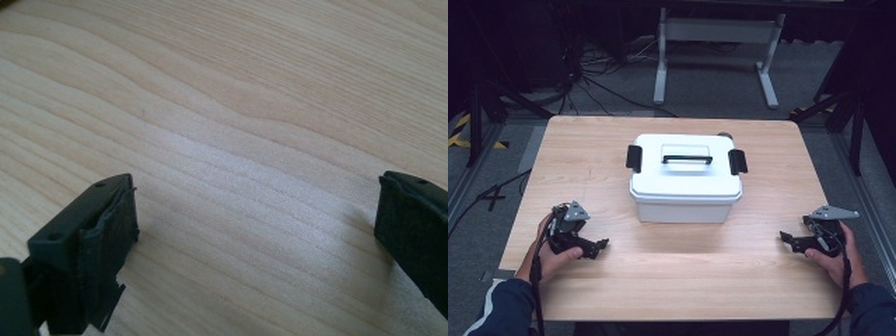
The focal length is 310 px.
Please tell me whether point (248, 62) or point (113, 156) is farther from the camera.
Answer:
point (248, 62)
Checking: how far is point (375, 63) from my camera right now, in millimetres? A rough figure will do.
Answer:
roughly 141 mm
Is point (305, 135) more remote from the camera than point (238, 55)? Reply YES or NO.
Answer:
NO
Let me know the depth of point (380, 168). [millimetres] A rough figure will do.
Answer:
roughly 114 mm
